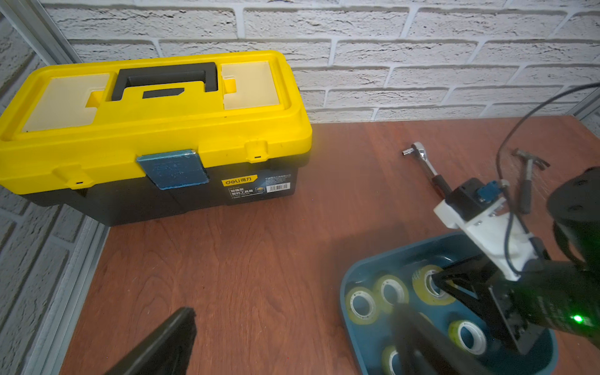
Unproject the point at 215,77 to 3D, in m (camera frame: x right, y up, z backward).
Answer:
(-0.110, 0.149, -0.289)

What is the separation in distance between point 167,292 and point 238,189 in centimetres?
18.2

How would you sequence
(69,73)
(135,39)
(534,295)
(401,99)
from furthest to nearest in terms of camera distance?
(401,99) → (135,39) → (69,73) → (534,295)

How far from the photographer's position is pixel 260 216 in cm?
38.8

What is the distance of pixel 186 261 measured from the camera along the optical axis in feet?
1.131

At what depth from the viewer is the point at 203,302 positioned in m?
0.317

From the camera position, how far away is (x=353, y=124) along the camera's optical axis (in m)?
0.516

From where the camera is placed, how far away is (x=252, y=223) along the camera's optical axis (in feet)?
1.247

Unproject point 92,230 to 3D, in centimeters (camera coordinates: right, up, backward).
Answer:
(-37.0, -6.4, -38.1)

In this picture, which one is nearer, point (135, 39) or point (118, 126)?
point (118, 126)

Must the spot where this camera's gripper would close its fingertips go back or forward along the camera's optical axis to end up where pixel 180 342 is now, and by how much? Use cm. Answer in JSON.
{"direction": "back", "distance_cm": 2.1}

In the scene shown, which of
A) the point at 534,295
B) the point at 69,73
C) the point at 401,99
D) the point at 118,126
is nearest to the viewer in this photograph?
the point at 534,295

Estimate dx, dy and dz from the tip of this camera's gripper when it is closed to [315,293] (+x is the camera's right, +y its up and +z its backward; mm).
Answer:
(30, -97, -233)

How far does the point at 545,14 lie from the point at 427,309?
555mm

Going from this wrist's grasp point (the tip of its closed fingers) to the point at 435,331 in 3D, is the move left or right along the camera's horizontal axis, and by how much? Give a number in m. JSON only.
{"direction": "right", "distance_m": 0.053}

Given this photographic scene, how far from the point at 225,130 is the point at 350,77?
0.335 meters

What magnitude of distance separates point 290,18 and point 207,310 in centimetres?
46.8

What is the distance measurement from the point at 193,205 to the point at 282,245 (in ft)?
0.552

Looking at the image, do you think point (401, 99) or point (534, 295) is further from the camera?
point (401, 99)

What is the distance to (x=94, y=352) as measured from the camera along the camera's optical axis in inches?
11.19

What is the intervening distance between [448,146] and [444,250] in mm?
270

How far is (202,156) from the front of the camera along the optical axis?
0.839ft

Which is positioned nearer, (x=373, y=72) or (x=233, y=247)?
(x=233, y=247)

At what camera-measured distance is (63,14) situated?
33.8cm

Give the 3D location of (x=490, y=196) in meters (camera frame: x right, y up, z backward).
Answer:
(0.196, -0.003, -0.212)

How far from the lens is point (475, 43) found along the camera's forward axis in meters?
0.425

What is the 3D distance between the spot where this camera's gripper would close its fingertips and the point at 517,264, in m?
0.234
